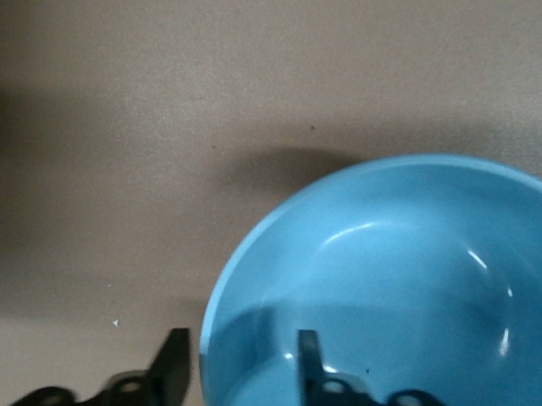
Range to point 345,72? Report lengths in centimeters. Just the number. 16.1
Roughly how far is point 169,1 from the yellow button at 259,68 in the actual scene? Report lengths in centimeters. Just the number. can't see any yellow button
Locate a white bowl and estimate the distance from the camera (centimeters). not visible
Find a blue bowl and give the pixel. 407,281
